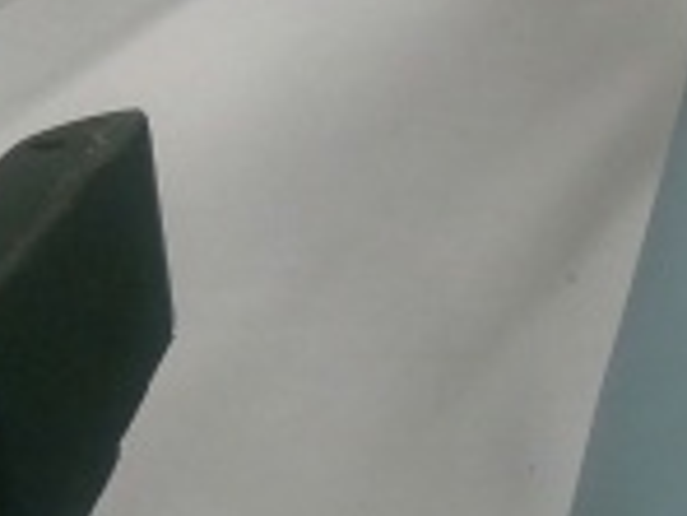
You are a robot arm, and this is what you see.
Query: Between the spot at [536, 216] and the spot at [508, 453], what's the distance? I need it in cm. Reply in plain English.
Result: It comes to 6cm.
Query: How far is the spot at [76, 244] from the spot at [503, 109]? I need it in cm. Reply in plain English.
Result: Close to 18cm.
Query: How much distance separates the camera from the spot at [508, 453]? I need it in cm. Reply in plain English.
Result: About 20cm from the camera.
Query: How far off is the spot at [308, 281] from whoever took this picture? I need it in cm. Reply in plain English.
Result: About 23cm from the camera.
